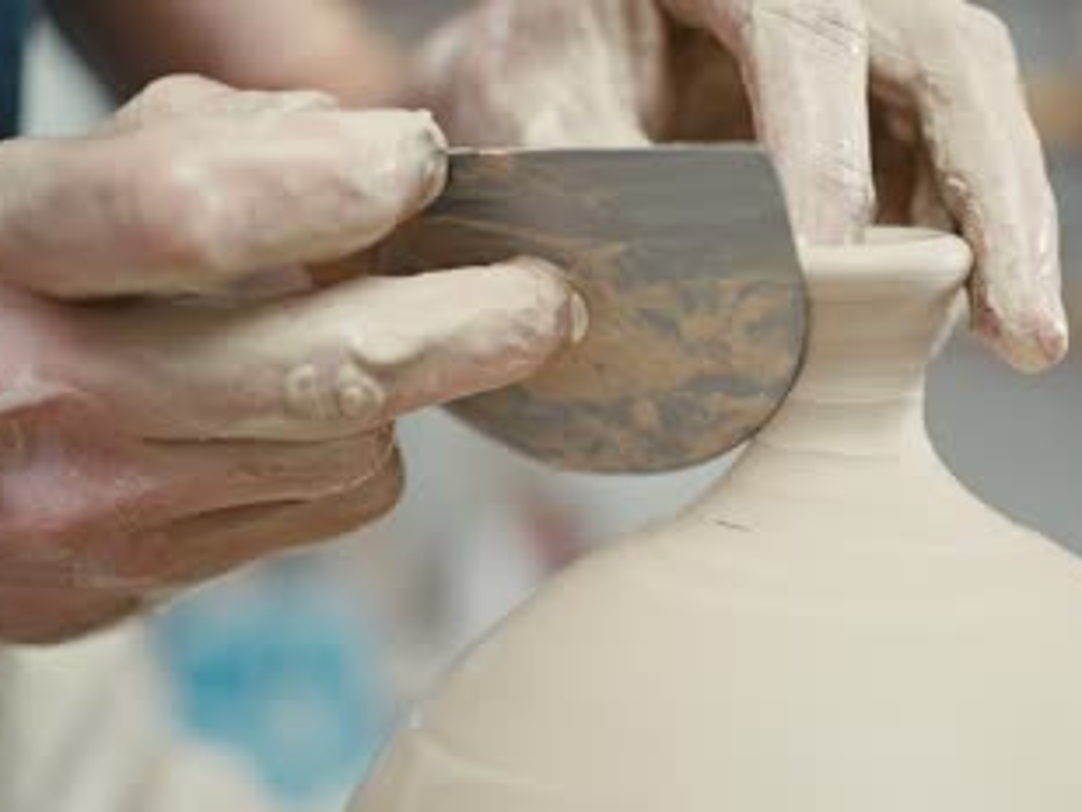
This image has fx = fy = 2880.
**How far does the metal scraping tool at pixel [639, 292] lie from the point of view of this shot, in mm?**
Roughly 419 mm.

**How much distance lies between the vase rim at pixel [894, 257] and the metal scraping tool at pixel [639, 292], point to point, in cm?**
They're about 3.7 cm apart.

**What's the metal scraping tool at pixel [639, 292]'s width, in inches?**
Looks like 2.1 in.

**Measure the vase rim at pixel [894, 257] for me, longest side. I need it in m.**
I'd say 0.024 m.

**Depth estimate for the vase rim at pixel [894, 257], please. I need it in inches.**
16.4 in, roughly.

